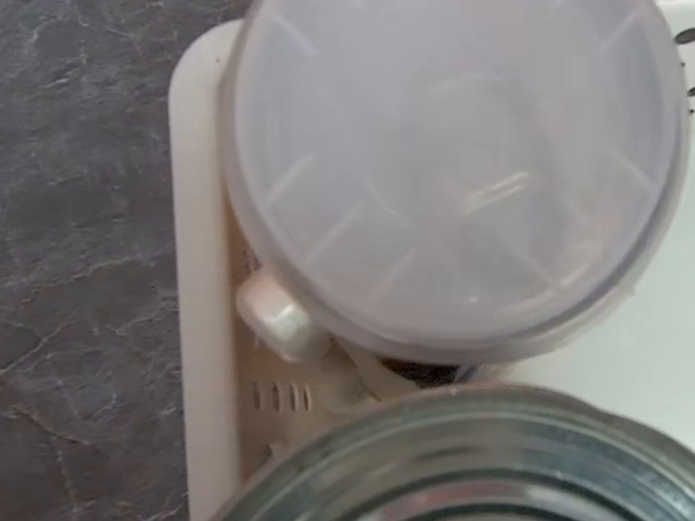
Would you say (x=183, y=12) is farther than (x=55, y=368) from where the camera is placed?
Yes

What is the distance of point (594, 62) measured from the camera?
0.292 ft

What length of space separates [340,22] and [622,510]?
0.233 ft

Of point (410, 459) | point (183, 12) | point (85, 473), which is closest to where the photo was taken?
point (410, 459)

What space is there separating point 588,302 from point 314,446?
0.041 m

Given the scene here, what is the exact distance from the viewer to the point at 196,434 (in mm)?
150

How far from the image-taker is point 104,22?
0.270 metres

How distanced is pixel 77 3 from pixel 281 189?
0.216 meters

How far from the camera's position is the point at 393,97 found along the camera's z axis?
92 millimetres

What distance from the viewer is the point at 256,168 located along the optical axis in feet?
0.305

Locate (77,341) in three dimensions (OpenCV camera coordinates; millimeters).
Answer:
(-87, 26, 245)

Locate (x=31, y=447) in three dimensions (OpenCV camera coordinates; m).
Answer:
(-0.100, 0.058, 0.240)

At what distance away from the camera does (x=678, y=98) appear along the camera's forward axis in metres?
0.087

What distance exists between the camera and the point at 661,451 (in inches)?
2.80

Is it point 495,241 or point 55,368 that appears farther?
point 55,368

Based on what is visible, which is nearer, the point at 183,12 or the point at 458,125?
the point at 458,125

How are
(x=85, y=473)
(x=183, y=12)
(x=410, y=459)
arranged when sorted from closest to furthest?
(x=410, y=459) → (x=85, y=473) → (x=183, y=12)

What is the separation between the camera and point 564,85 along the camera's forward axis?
89mm

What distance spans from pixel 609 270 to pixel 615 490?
2.9 centimetres

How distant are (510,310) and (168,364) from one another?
0.570ft

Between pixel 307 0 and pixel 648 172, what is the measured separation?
5.3 centimetres

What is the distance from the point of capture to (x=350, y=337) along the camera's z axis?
9.1 centimetres

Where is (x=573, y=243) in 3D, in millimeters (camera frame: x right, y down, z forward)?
(32, -2, 87)
